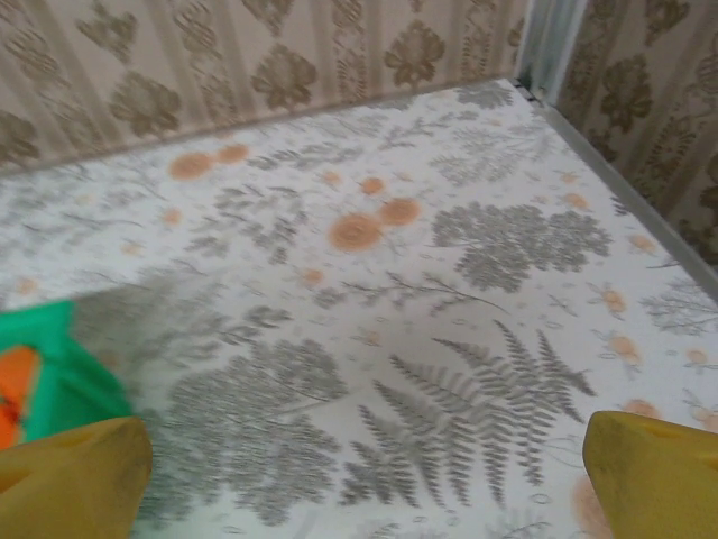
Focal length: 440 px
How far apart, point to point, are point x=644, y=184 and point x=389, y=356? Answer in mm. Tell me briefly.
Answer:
The vector from point x=644, y=184 to point x=389, y=356 has a length of 313 millimetres.
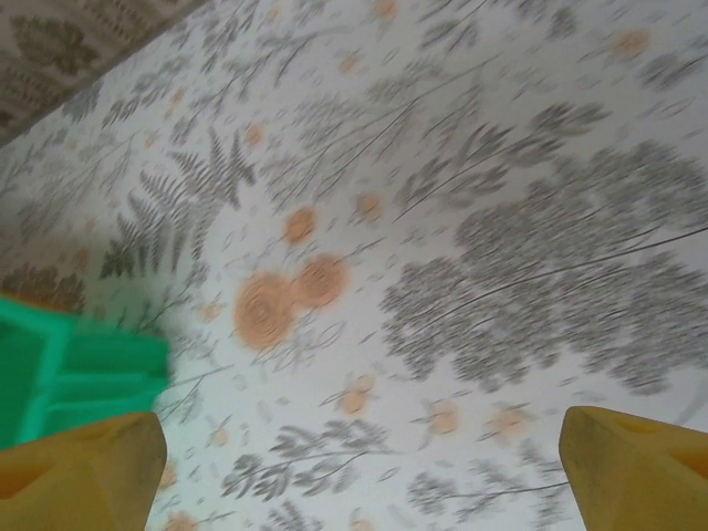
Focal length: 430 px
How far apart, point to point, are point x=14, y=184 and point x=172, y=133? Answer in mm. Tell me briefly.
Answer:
The vector from point x=14, y=184 to point x=172, y=133 has a length of 219 millimetres.
